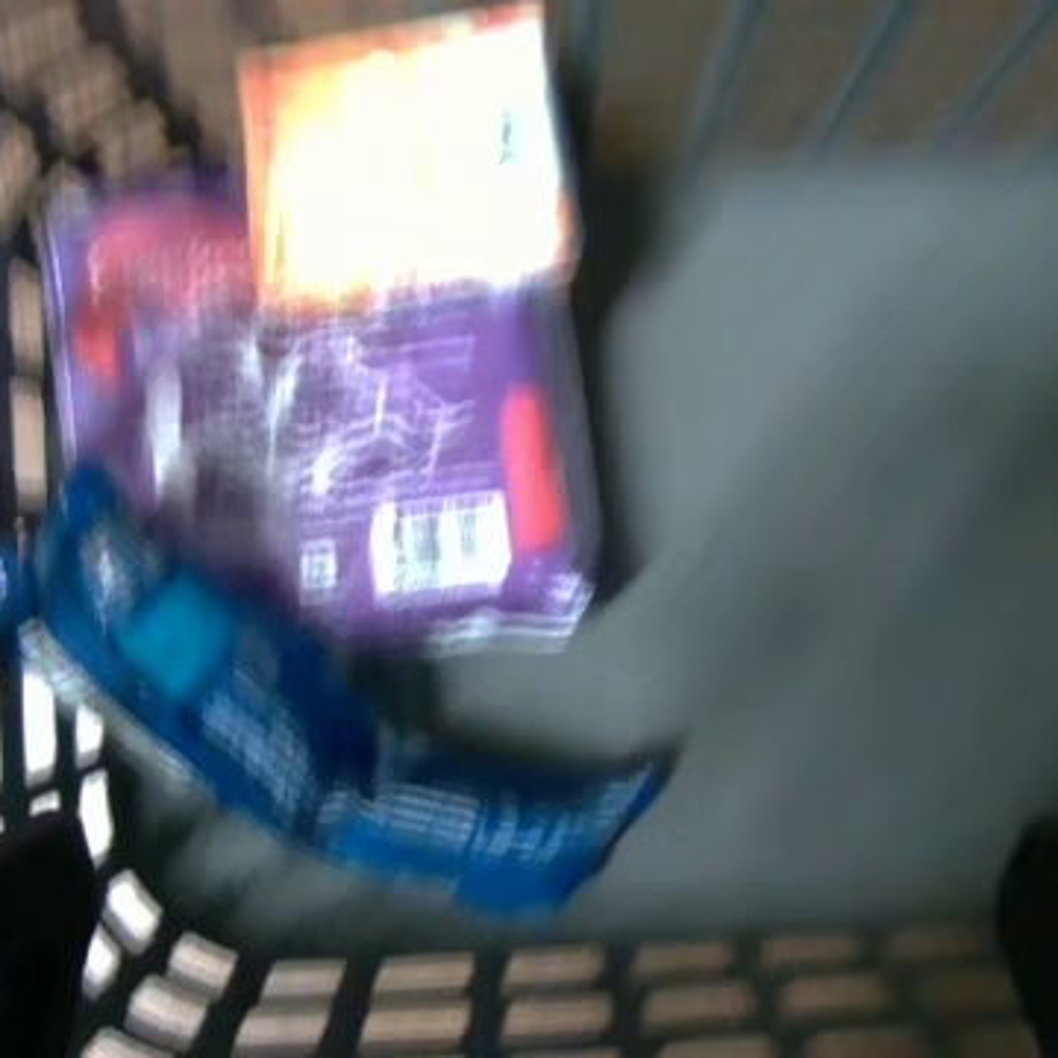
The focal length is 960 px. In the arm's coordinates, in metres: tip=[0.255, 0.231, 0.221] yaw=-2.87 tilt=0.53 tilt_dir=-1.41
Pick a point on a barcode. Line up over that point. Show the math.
Barcode: at (439, 539)
Spot straight below the gripper: (494, 683)
Gap right in the image ≈ -0.016 m
Gap up in the image ≈ 0.041 m
Image right, in the arm's axes = (cos(yaw), sin(yaw)) = (cos(-2.87), sin(-2.87)) = (-0.963, -0.268)
Image up, in the arm's axes = (-sin(yaw), cos(yaw)) = (0.268, -0.963)
Move = gap right · image right + gap up · image up = -0.016 · (-0.963, -0.268) + 0.041 · (0.268, -0.963) = (0.026, -0.035) m
Goal = tip + move = (0.255, 0.231) + (0.026, -0.035) = (0.281, 0.196) m
Length of the move = √(0.026² + (-0.035)²) = 0.044 m
Lined up before moving (within 0.02 m)? 0.044 ≥ 0.02, so no
